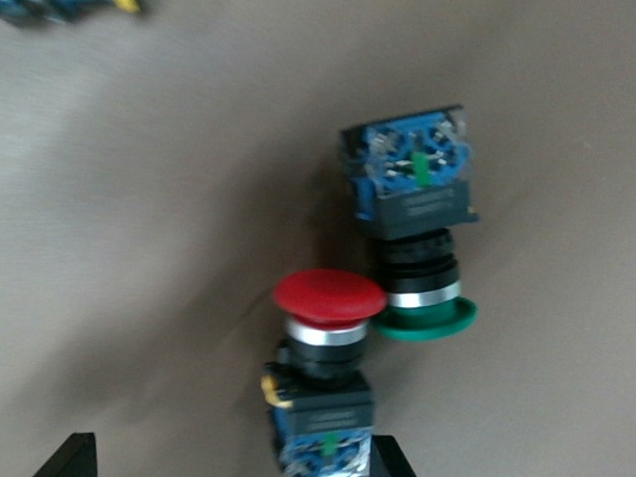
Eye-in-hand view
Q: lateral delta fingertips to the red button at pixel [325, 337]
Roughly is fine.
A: 3 cm right, approximately.
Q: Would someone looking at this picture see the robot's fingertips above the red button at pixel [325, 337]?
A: No.
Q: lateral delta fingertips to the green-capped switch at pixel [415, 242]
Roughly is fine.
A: 6 cm right, approximately.
